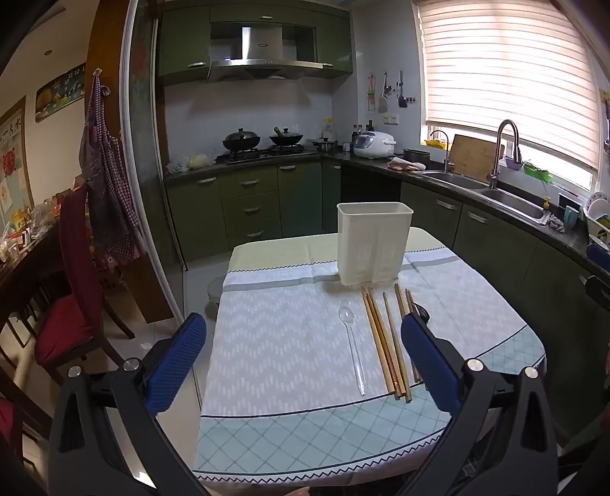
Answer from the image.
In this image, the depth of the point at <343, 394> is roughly 11 in.
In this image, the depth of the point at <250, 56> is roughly 57 in.
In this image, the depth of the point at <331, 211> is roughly 78 in.
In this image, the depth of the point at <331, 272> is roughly 21 in.
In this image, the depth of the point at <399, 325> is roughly 15 in.
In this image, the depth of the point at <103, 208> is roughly 32 in.
